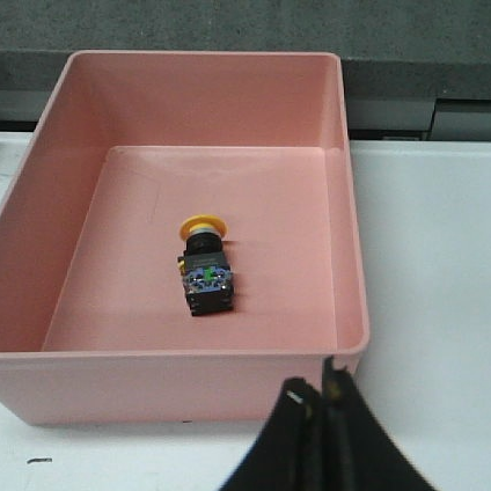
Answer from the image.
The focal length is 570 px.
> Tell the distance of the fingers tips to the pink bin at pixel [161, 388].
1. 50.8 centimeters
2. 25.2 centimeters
2. 25.2 centimeters
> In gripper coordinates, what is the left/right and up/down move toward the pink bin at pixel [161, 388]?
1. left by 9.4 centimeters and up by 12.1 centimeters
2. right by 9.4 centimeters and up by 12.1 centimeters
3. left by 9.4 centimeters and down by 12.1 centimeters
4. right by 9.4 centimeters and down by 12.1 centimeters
3. left by 9.4 centimeters and down by 12.1 centimeters
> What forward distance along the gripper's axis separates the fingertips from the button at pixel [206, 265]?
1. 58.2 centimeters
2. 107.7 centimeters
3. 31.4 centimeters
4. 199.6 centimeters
3. 31.4 centimeters
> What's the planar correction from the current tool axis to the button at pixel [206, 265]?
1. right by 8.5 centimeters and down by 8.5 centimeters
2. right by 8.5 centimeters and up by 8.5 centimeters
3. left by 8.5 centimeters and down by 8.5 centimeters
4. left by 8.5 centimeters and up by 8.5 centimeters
3. left by 8.5 centimeters and down by 8.5 centimeters
